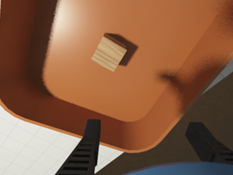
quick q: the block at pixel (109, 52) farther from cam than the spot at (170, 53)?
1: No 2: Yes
1
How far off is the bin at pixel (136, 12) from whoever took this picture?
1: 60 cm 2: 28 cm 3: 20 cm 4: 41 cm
3
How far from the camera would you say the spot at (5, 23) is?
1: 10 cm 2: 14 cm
2
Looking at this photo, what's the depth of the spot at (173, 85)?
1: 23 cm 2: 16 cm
1
